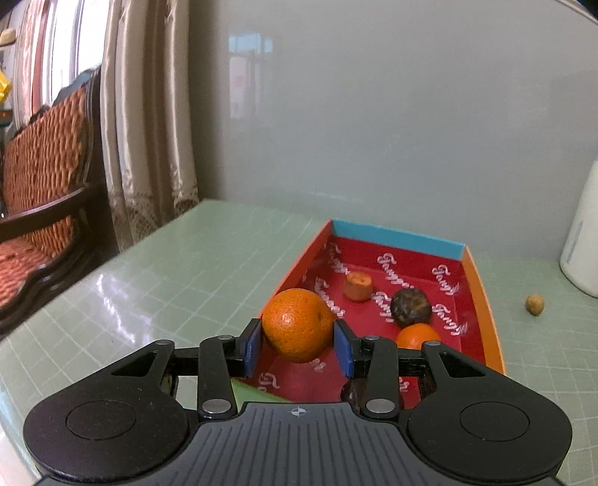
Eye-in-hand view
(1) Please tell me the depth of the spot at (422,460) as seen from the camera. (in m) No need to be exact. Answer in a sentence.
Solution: The camera sees the spot at (422,460) at a depth of 0.04 meters.
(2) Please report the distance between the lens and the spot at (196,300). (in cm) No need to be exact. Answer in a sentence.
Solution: The spot at (196,300) is at a depth of 27 centimeters.
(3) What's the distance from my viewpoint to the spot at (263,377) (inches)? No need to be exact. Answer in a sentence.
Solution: The z-distance from the camera to the spot at (263,377) is 8 inches.
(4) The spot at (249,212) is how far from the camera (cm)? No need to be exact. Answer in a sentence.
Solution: The depth of the spot at (249,212) is 49 centimeters.
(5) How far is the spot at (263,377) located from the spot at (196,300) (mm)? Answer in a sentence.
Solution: The Euclidean distance from the spot at (263,377) to the spot at (196,300) measures 122 millimeters.
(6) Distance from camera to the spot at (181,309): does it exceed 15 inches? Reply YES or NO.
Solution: NO
